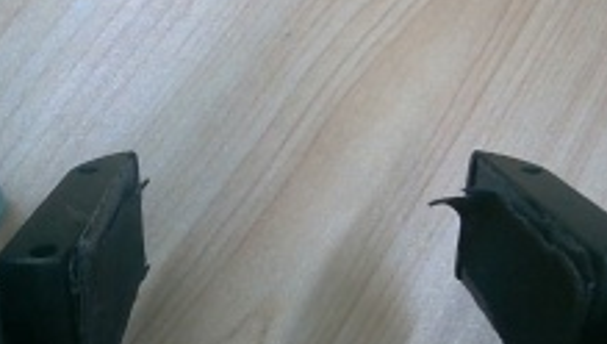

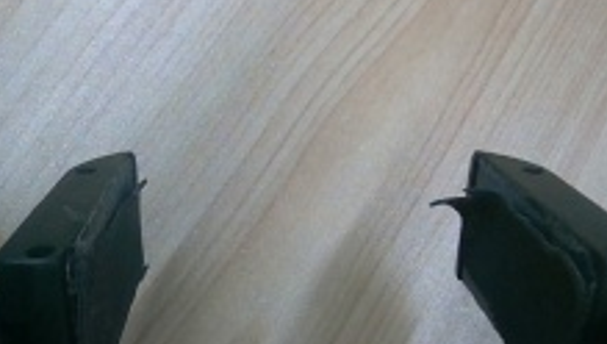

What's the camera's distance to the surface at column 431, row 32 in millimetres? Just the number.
143
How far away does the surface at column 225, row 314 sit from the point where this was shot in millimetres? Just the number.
114
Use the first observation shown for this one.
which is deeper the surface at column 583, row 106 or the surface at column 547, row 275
surface at column 583, row 106
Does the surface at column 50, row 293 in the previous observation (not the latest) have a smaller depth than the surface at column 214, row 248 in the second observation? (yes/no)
Yes
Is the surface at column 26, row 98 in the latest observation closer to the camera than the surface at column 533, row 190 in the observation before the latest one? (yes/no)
No
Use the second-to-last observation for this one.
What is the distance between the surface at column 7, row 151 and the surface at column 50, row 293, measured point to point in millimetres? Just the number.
63
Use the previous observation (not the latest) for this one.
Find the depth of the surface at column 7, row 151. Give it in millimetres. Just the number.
118
